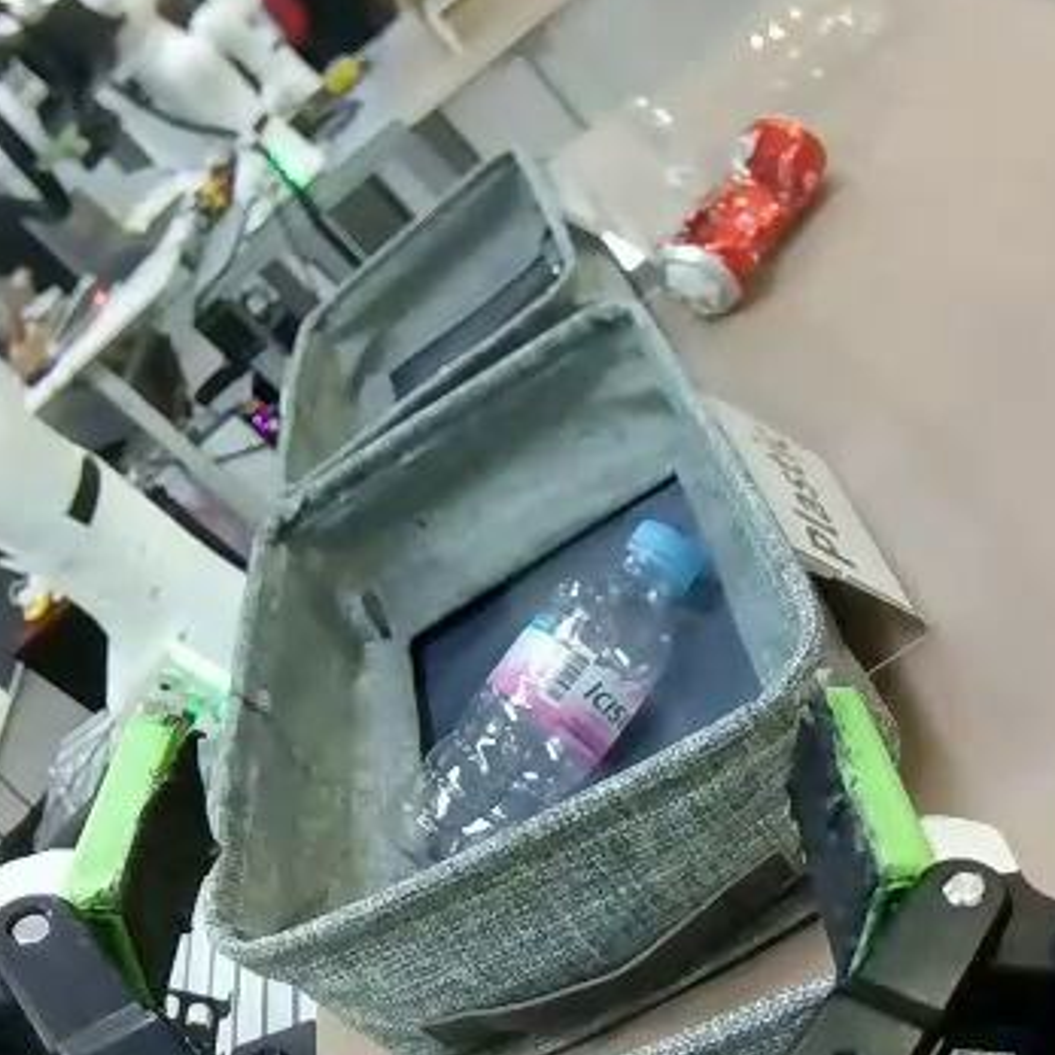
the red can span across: 0.050 m
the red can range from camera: 0.595 m
